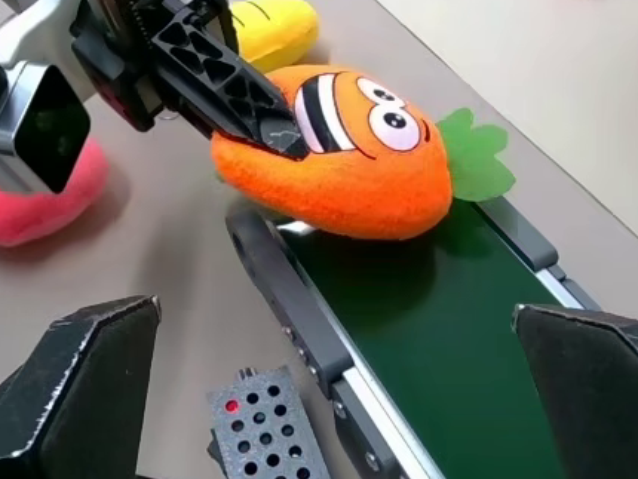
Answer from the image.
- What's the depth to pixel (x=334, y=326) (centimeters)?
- About 24 cm
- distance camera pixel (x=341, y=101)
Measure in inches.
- About 9 in
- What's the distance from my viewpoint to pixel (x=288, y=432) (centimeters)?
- About 25 cm
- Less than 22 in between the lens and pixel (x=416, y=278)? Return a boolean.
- True
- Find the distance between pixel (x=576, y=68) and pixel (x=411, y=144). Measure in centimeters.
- About 26 cm
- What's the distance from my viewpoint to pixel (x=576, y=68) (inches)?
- About 17 in
